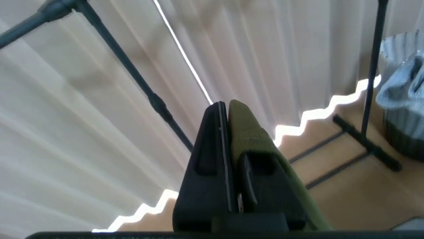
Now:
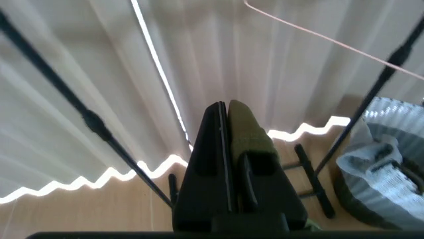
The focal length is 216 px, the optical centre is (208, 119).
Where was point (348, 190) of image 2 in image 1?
[403, 135]
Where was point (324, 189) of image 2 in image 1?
[379, 146]
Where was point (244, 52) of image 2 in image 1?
[256, 35]
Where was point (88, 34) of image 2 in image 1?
[132, 53]
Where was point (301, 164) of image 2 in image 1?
[345, 131]
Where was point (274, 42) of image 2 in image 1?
[279, 18]
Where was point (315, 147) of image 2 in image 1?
[352, 112]
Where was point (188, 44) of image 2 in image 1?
[209, 41]
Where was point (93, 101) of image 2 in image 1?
[142, 117]
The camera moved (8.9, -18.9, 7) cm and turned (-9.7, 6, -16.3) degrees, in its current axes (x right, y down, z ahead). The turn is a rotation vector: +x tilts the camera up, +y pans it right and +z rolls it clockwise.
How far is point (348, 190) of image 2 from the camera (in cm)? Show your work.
Match in image 1: (403, 135)
Lens distortion: small
With the camera's turn undone = (403, 135) rotated by (9.7, -6, 16.3) degrees = (357, 145)
Shift in y = 145 - 190 = -45 px
Pixels from centre = 145 - 119 = 26 px
Depth = (focal length × move down - pixels from centre × move ahead) / shift = (216 × (-18.9) - 26 × 7) / (-45) = (-4082.4 - 182) / (-45) = -4264.4 / (-45) = 94.8 cm
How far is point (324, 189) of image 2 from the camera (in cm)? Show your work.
Match in image 1: (379, 146)
Lens distortion: small
With the camera's turn undone = (379, 146) rotated by (9.7, -6, 16.3) degrees = (334, 149)
Shift in y = 149 - 189 = -40 px
Pixels from centre = 149 - 119 = 30 px
Depth = (focal length × move down - pixels from centre × move ahead) / shift = (216 × (-18.9) - 30 × 7) / (-40) = (-4082.4 - 210) / (-40) = -4292.4 / (-40) = 107.3 cm
